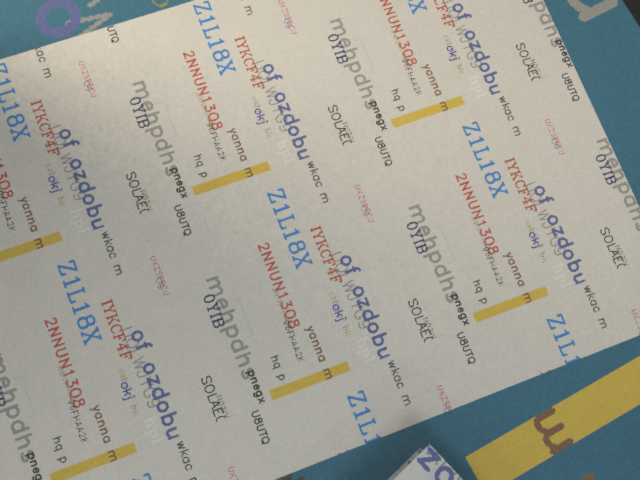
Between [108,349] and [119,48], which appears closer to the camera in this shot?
[108,349]

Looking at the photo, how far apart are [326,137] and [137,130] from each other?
8.2 centimetres

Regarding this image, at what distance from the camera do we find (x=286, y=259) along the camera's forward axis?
480 millimetres

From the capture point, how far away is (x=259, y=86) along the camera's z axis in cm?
49.9

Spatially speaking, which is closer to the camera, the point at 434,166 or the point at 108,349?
the point at 108,349

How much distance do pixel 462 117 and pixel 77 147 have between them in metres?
0.17

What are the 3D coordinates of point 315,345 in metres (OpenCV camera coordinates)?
(-0.002, 0.044, 0.472)

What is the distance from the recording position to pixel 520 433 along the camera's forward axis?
0.47m

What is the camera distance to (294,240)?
0.48m

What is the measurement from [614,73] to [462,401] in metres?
0.17

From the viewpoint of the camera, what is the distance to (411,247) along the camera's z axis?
19.21 inches

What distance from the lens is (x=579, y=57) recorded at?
0.52m

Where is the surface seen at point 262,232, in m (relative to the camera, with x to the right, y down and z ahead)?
(-0.025, -0.003, 0.482)

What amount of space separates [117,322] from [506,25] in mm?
222

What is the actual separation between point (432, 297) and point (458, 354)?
0.03 metres

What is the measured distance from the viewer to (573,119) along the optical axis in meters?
0.51

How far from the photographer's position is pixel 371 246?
48.6cm

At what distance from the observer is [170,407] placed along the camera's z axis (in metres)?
0.46

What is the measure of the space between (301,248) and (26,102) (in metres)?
0.13

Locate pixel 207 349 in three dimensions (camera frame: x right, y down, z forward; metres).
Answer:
(-0.047, 0.045, 0.467)
